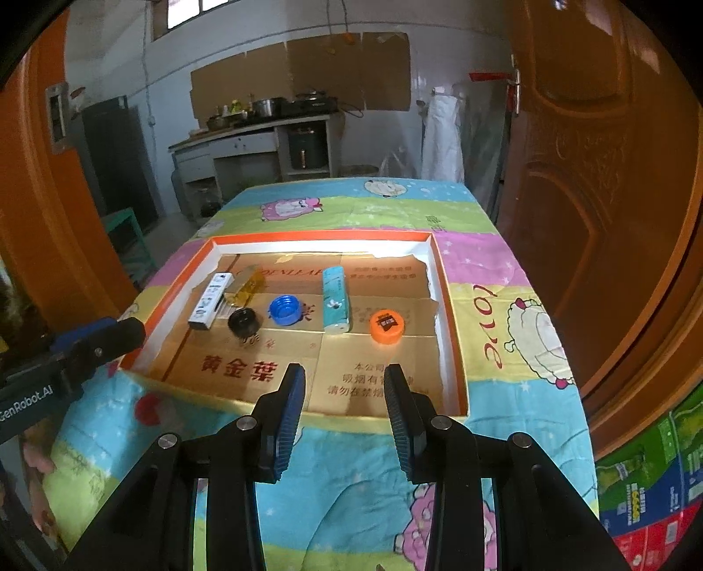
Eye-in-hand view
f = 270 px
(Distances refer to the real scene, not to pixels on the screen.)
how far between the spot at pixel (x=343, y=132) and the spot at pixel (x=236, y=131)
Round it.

78 centimetres

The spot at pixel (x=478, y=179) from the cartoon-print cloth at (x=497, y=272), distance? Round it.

136 centimetres

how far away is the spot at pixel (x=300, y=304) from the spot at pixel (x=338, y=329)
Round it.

5 centimetres

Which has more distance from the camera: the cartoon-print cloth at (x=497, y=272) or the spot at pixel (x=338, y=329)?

the cartoon-print cloth at (x=497, y=272)

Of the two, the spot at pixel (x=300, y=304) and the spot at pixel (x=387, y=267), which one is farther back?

the spot at pixel (x=387, y=267)

